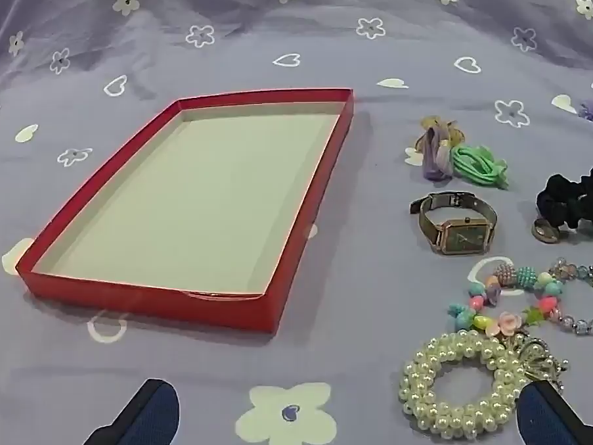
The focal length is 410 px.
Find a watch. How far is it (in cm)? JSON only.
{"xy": [467, 234], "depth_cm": 26.0}
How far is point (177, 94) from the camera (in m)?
0.440
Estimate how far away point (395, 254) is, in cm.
26.0
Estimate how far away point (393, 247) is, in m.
0.265
